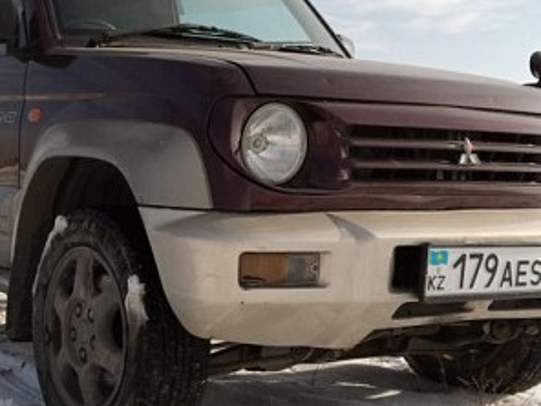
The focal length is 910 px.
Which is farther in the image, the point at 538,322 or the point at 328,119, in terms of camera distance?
the point at 538,322

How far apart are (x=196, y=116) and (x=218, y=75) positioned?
0.43 feet

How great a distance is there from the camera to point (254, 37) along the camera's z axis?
3.70 m

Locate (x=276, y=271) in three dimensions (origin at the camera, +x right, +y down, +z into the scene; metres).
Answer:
(0.02, 0.18, 2.48)

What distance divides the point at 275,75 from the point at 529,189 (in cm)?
102

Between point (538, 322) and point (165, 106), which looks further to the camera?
point (538, 322)

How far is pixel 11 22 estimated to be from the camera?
336 cm

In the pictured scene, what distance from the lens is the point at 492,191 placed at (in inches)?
118

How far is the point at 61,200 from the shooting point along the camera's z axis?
3.25 m

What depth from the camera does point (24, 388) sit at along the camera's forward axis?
361cm

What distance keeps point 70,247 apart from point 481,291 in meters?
1.29

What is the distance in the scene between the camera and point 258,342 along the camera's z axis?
2.58 metres

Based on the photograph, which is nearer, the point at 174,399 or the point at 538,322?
the point at 174,399

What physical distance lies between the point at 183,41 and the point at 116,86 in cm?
57

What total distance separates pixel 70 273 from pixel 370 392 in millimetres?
1493

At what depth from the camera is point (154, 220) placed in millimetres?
2596

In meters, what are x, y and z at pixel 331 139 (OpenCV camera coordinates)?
(0.17, -0.18, 2.63)

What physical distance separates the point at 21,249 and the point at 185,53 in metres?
0.99

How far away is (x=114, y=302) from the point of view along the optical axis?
282 cm

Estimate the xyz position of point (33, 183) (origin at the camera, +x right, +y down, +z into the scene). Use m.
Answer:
(-0.84, -0.07, 3.17)

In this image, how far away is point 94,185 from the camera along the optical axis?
3.21m
